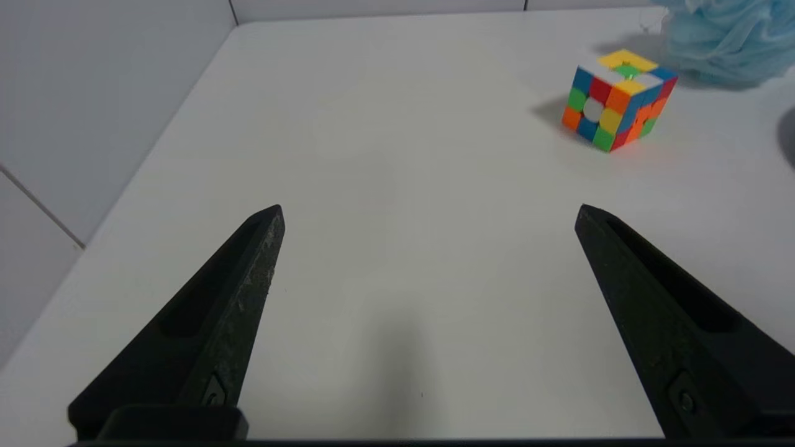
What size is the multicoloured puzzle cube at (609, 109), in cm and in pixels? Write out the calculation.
Physical size: about 7.6 cm
Opposite edges: (593, 142), (637, 55)
Apparent size = sqrt((637 - 593)^2 + (142 - 55)^2) = 97 px
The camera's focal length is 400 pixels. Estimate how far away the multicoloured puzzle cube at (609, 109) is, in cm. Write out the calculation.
Distance = focal length * physical size / apparent size = 400 * 7.6 / 97 = 31.3 cm
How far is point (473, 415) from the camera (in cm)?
20.7
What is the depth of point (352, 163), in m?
0.341
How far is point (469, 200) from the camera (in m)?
0.306
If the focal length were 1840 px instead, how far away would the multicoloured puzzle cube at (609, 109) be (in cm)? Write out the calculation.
Distance = focal length * physical size / apparent size = 1840 * 7.6 / 97 = 144.2 cm
